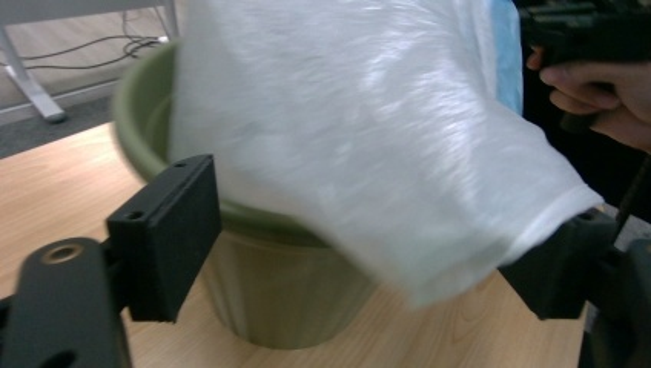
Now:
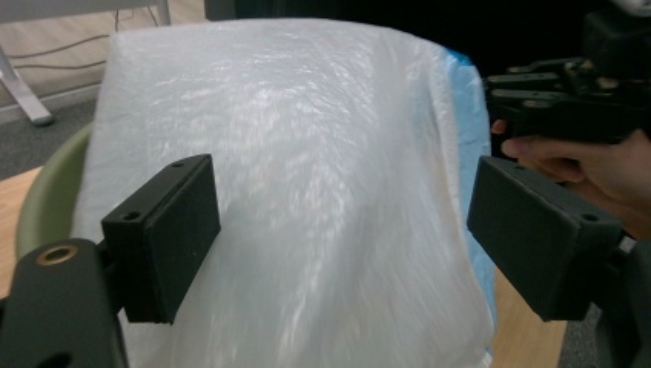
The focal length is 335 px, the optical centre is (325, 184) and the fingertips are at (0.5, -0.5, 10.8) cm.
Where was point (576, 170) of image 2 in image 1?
[611, 96]
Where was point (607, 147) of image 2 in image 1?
[643, 65]
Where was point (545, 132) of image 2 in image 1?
[584, 55]
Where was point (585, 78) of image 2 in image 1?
[624, 1]
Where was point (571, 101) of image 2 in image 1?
[613, 19]
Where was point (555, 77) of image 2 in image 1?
[592, 6]
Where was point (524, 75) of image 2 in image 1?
[562, 4]
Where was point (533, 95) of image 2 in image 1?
[574, 18]
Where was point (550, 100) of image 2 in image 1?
[591, 20]
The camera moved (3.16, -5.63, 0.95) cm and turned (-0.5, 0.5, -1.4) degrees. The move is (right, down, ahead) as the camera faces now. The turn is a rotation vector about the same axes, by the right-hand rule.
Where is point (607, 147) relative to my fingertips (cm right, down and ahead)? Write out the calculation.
Same point in image 1: (643, 65)
Lens distortion: small
Corrected for the turn = (643, 65) rotated by (0.5, -0.5, 1.4) degrees = (641, 70)
Disparity in y = 70 − 147 = -77 px
Pixels from centre = 70 − 184 = -114 px
Depth = (focal length × move down − pixels from centre × move ahead) / disparity = (335 × (-5.63) − (-114) × 0.95) / (-77) = (-1886.05 − (-108.3)) / (-77) = -1777.75 / (-77) = 23.1 cm
Right of the camera ≈ 19.7 cm
Down from the camera ≈ -2.5 cm
From the fingertips = (right, down, depth) − fingertips = (19.7, -2.5, 23.1) − (0.5, -0.5, 10.8) = (19.2, -2.0, 12.3) cm
Between the fingers? no
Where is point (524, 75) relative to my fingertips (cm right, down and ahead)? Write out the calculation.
Same point in image 1: (562, 4)
Lens distortion: small
Corrected for the turn = (562, 4) rotated by (0.5, -0.5, 1.4) degrees = (563, 7)
Disparity in y = 7 − 75 = -68 px
Pixels from centre = 7 − 184 = -177 px
Depth = (focal length × move down − pixels from centre × move ahead) / disparity = (335 × (-5.63) − (-177) × 0.95) / (-68) = (-1886.05 − (-168.15)) / (-68) = -1717.9 / (-68) = 25.3 cm
Right of the camera ≈ 15.2 cm
Down from the camera ≈ -8.3 cm
From the fingertips = (right, down, depth) − fingertips = (15.2, -8.3, 25.3) − (0.5, -0.5, 10.8) = (14.7, -7.8, 14.5) cm
Between the fingers? no
